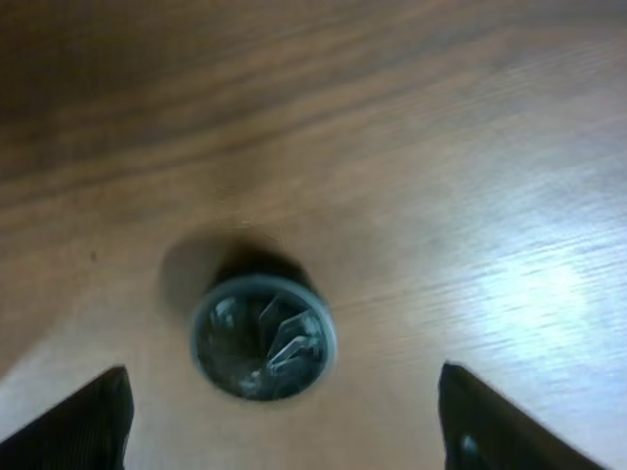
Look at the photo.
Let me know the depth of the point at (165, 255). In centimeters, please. Approximately 16.1 cm.
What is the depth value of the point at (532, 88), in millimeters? It's roughly 144 mm from the lens.
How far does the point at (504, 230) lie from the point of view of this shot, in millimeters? The camera is 162 mm from the point at (504, 230).
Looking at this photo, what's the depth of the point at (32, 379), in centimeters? About 18.1 cm.
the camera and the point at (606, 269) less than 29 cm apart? Yes
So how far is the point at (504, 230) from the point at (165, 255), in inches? It's about 5.0 in.
